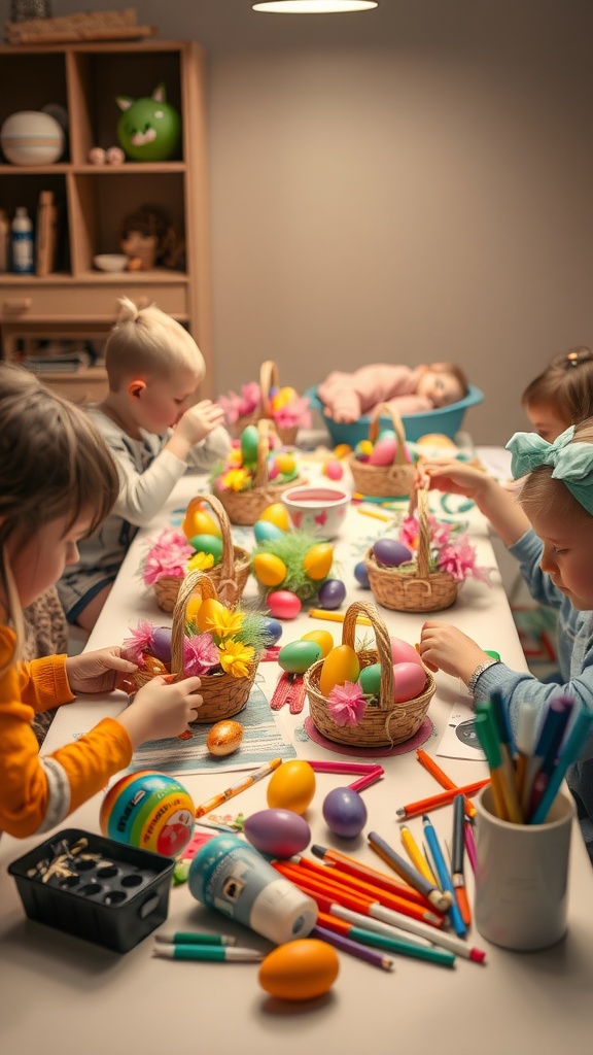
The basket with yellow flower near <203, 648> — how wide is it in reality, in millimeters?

About 120 mm.

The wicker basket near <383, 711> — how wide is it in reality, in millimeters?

About 136 mm.

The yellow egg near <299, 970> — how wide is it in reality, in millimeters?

About 44 mm.

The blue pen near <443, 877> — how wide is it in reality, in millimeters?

About 10 mm.

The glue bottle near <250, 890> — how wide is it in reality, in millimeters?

About 51 mm.

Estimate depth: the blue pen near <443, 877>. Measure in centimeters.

123.9 cm.

